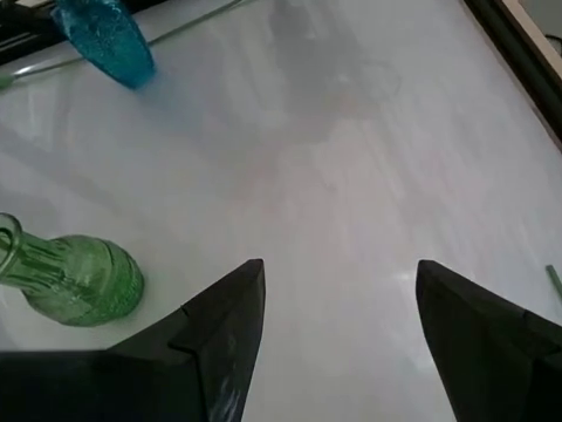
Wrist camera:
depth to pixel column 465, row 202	31.3 cm.
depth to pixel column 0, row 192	47.2 cm.
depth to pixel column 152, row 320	34.9 cm.
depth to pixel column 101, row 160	45.0 cm.
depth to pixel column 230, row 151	40.4 cm.
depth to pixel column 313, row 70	42.1 cm.
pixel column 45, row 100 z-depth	52.4 cm.
